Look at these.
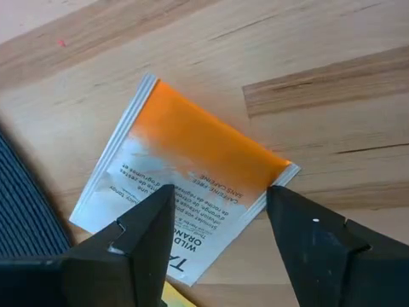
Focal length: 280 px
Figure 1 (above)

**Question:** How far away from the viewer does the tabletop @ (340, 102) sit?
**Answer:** 3.5 inches

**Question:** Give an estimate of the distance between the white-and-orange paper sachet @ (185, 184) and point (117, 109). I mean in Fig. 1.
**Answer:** 1.6 inches

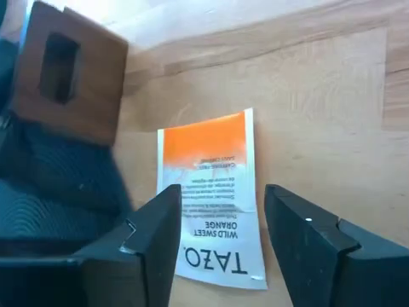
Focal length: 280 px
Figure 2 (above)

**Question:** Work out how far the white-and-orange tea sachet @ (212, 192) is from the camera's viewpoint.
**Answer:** 5.6 inches

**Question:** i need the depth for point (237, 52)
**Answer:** 5.6 inches

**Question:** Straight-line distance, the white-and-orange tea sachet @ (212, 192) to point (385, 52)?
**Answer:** 3.7 inches

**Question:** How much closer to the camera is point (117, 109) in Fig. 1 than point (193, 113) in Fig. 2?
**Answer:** 1.8 inches

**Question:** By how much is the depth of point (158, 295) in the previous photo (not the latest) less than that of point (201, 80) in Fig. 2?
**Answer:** 3.0 inches

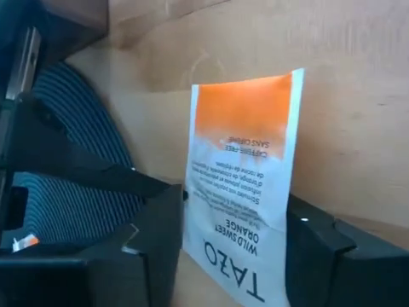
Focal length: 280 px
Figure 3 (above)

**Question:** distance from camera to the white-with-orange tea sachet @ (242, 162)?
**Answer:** 4.2 inches

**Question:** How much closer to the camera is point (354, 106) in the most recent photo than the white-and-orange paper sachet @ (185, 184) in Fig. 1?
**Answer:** 1.0 inches

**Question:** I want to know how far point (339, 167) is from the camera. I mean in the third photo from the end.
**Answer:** 3.8 inches

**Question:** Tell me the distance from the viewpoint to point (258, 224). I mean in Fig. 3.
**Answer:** 4.0 inches

